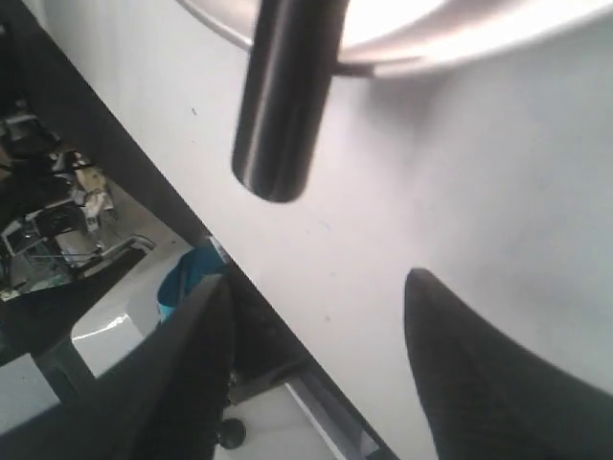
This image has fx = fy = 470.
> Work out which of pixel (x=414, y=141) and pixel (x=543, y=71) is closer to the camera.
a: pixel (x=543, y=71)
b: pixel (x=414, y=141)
a
